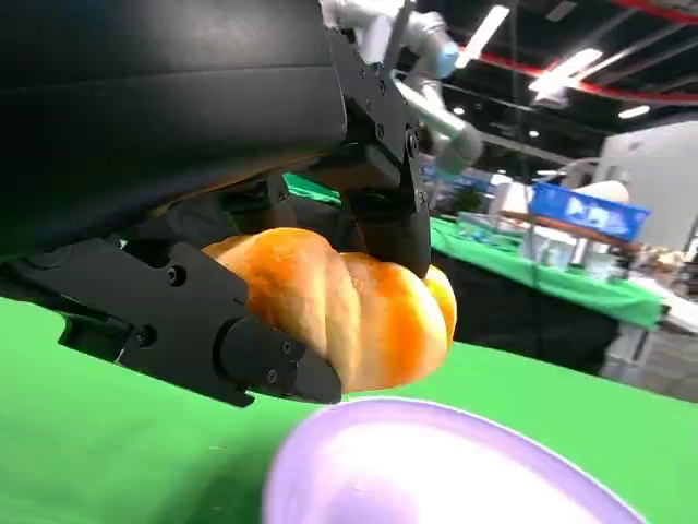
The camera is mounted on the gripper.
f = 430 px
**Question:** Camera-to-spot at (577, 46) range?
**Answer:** 5.01 m

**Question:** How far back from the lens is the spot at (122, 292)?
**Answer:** 0.08 m

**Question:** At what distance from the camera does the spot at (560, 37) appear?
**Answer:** 4.98 m

